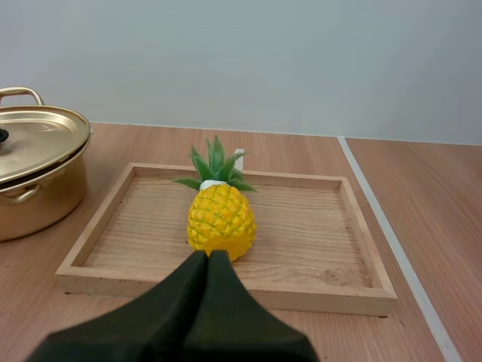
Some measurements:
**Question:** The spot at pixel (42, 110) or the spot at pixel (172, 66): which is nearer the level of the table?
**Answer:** The spot at pixel (42, 110).

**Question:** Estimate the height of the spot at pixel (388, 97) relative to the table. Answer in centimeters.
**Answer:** 7 cm.

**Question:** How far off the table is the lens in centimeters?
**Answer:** 22 cm.

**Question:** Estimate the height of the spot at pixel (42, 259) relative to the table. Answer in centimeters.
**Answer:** 0 cm.

